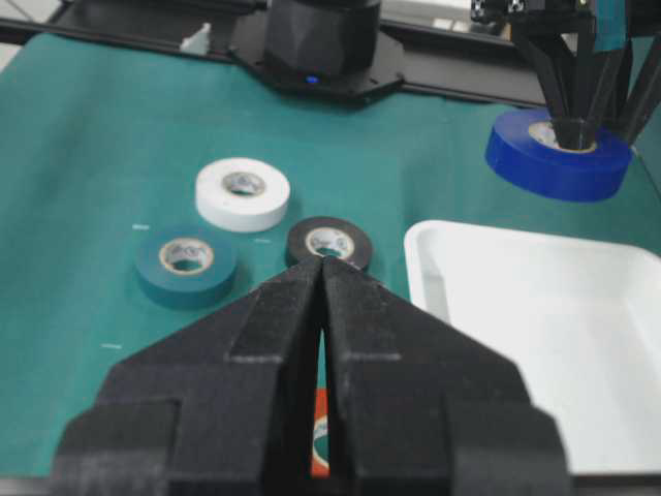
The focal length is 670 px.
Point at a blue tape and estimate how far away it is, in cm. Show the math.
Pixel: (558, 155)
Edges: (489, 135), (623, 178)
Span in the image = sqrt((623 - 489)^2 + (178 - 135)^2) = 141 px
Physical span: about 7.2 cm
Depth = focal length * physical span / span in the image = 670 * 7.2 / 141 = 34.2 cm
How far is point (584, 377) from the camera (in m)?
0.473
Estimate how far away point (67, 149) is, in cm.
58.2
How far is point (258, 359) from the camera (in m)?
0.070
